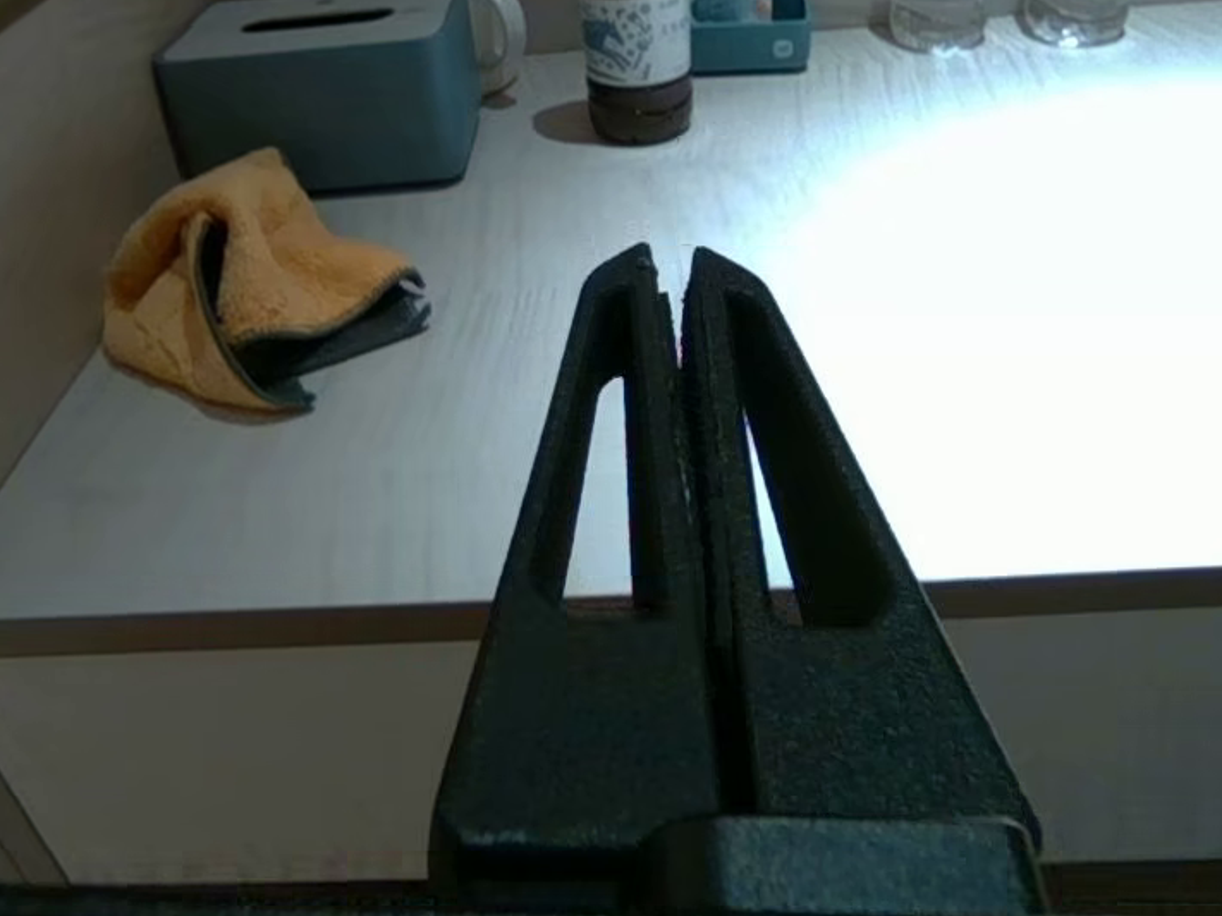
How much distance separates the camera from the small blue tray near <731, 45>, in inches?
It's about 28.8 inches away.
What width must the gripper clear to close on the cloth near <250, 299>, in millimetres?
109 millimetres or so.
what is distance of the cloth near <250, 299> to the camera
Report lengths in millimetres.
It's about 479 millimetres away.
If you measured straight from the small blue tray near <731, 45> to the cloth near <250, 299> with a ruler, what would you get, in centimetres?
39.0 centimetres
